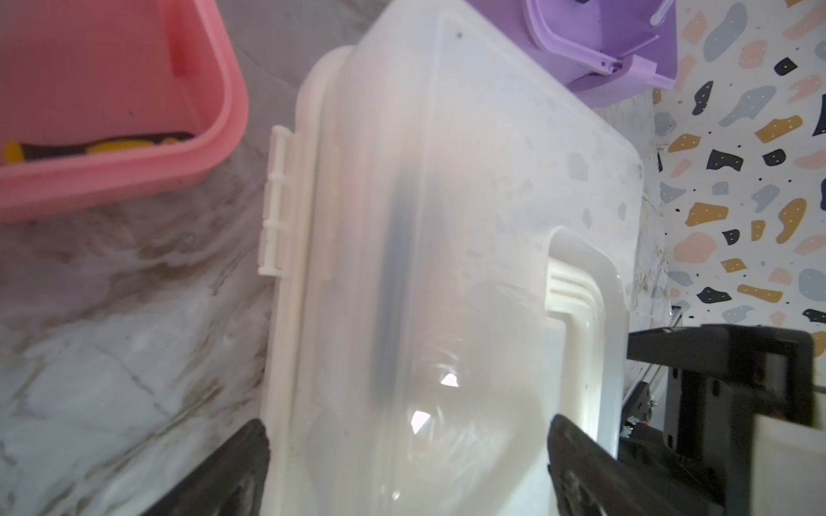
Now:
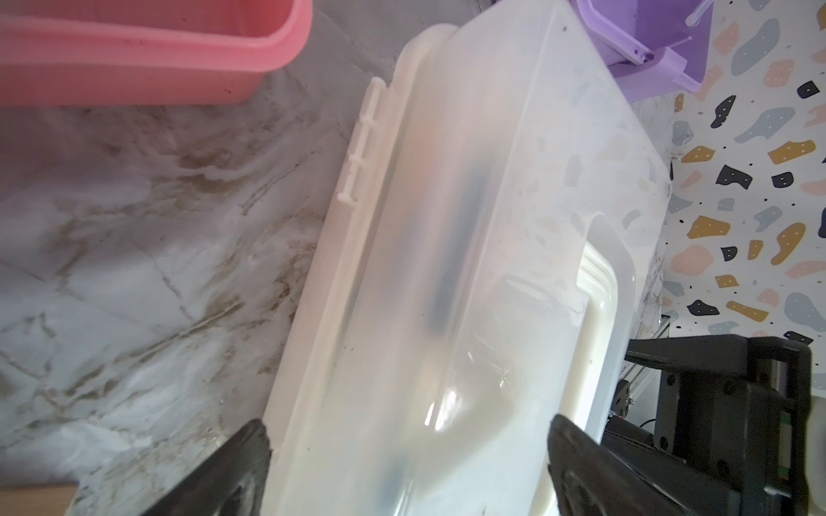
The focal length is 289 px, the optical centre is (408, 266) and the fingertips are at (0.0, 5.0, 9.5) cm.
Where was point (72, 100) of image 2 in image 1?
[15, 218]
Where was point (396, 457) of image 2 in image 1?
out of view
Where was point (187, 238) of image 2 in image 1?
[155, 331]
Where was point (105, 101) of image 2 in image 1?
[52, 211]
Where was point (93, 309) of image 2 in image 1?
[58, 426]
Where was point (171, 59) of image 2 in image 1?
[96, 181]
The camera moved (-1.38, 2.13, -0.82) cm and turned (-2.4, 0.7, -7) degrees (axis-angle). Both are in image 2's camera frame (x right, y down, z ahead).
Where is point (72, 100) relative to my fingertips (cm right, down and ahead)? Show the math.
Match in image 1: (15, 218)
Lens distortion: small
With the camera's turn undone = (15, 218) rotated by (2.4, -0.7, 7) degrees = (10, 155)
Disparity in x = 10 - 72 = -62 px
Pixels from centre = 10 - 408 = -398 px
Depth = (focal length * move right - pixels from centre * move ahead) / disparity = (289 * (-1.38) - (-398) * (-0.82)) / (-62) = (-398.82 - 326.36) / (-62) = -725.18 / (-62) = 11.7 cm
Right of the camera ~ -13.6 cm
Down from the camera ~ -6.3 cm
From the fingertips = (right, down, depth) - fingertips = (-13.6, -6.3, 11.7) - (0.0, 5.0, 9.5) = (-13.6, -11.3, 2.2) cm
Between the fingers? no
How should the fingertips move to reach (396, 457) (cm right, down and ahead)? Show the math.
Match in image 1: out of view, so can't triangulate
Depth ~ 9.3 cm
Right of the camera ~ -0.4 cm
Down from the camera ~ 5.8 cm
From the fingertips = (right, down, depth) - fingertips = (-0.4, 5.8, 9.3) - (0.0, 5.0, 9.5) = (-0.4, 0.8, -0.2) cm
Between the fingers? yes
